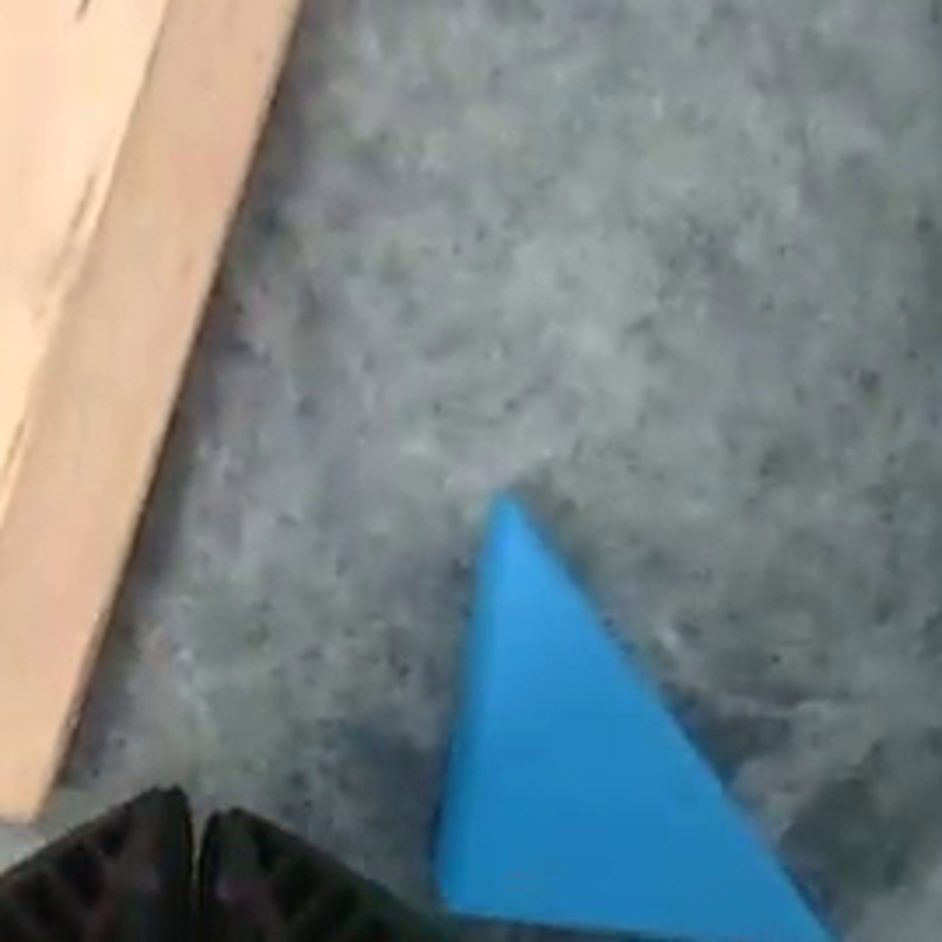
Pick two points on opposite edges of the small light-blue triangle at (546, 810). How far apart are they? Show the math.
Actual size ≈ 2.4 cm
Opposite edges: (442, 887), (674, 718)
Size in the image = √((674 - 442)² + (887 - 718)²) = 287 px
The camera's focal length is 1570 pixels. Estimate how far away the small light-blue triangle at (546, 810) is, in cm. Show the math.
Distance = focal length × actual size / size in the image = 1570 × 2.4 / 287 = 13.1 cm
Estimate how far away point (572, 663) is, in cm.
13.0
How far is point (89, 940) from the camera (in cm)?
10.7
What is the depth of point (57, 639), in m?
0.125
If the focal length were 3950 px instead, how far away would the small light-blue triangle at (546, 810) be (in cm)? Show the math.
Distance = focal length × actual size / size in the image = 3950 × 2.4 / 287 = 33.0 cm
